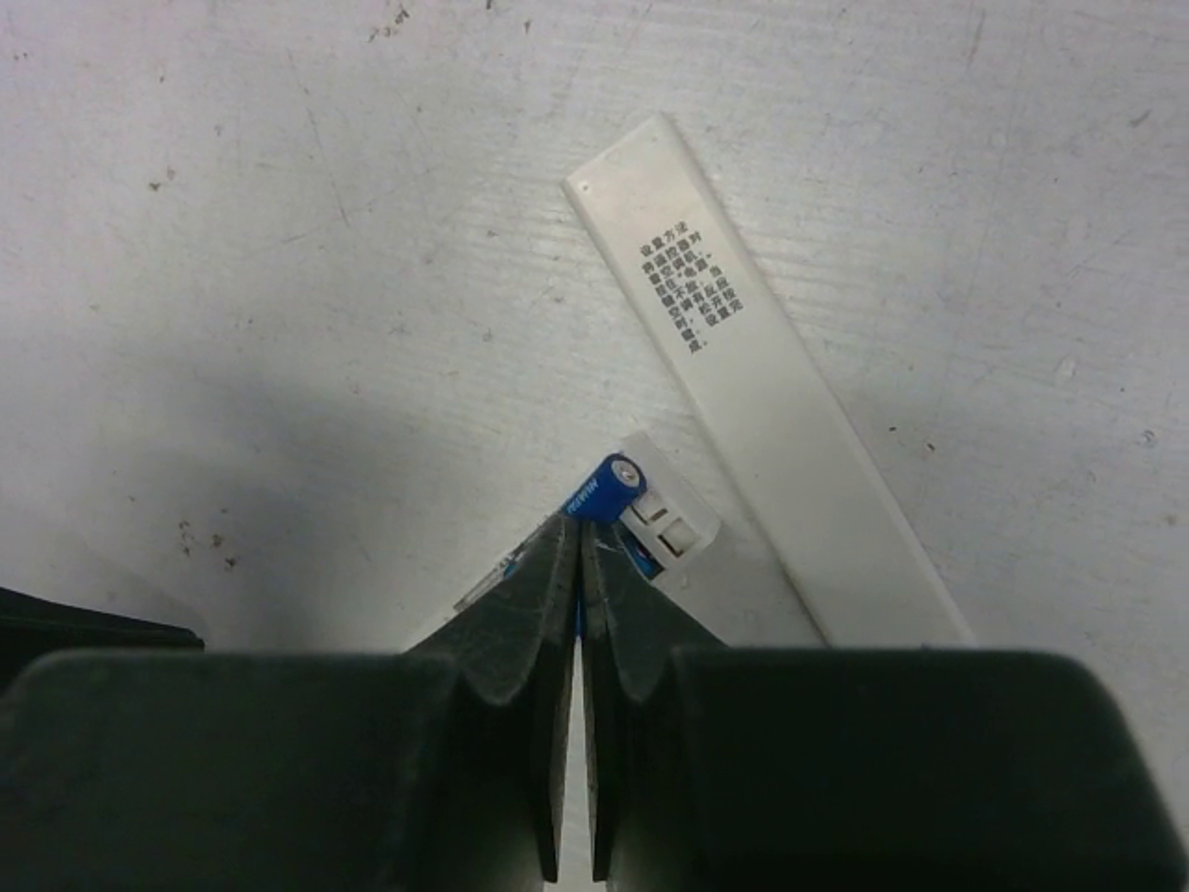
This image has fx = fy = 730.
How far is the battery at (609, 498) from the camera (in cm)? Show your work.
Real size ≈ 1.0 cm
Opposite edges: (589, 477), (623, 512)
Size in pixels = √((623 − 589)² + (512 − 477)²) = 49 px
Distance from the camera = focal length × real size / size in pixels = 730 × 1.0 / 49 = 14.9 cm
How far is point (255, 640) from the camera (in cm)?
20.9
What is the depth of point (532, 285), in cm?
17.9
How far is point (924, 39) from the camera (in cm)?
15.3
